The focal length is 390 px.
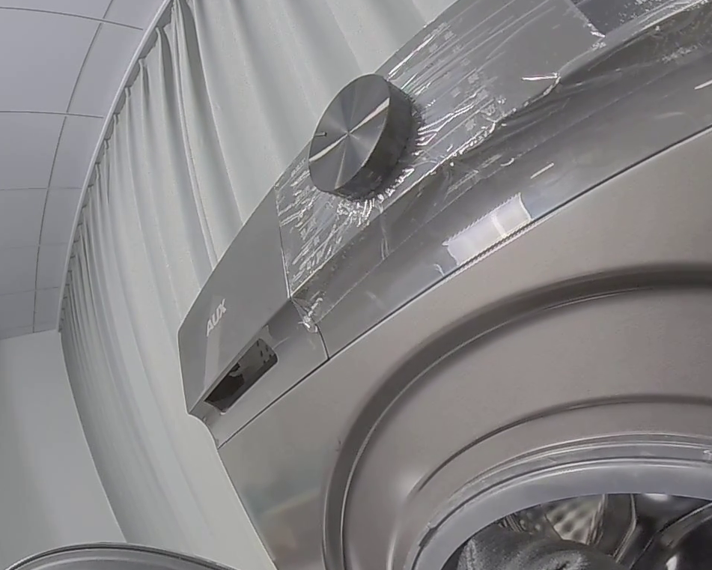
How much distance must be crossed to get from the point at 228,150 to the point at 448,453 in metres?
1.336

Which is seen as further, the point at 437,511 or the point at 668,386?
the point at 437,511

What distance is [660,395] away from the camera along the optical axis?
11.2 centimetres

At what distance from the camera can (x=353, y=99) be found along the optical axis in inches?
7.57

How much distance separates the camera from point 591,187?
0.124m

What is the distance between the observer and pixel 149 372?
189.7 centimetres

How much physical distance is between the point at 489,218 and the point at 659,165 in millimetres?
67

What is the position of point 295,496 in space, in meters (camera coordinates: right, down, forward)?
(-0.052, 0.148, 0.264)

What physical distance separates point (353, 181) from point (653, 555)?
511mm

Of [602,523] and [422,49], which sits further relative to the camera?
[602,523]

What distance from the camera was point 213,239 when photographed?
54.00 inches

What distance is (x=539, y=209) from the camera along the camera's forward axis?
5.40 inches

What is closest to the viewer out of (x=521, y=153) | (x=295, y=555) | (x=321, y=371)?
(x=521, y=153)

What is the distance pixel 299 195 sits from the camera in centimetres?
23.9

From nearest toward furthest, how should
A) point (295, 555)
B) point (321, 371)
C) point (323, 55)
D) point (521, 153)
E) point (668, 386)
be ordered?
1. point (668, 386)
2. point (521, 153)
3. point (321, 371)
4. point (295, 555)
5. point (323, 55)

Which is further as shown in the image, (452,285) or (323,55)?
(323,55)

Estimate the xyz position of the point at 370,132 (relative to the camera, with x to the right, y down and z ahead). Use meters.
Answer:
(0.004, -0.066, 0.175)

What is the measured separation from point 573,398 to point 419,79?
0.526 feet

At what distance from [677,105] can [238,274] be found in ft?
0.877

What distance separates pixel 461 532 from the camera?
0.171 meters

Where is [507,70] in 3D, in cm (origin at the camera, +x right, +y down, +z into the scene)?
(5.2, -8.7, 14.2)

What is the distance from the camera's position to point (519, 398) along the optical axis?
0.512 ft

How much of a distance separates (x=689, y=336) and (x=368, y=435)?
177 millimetres
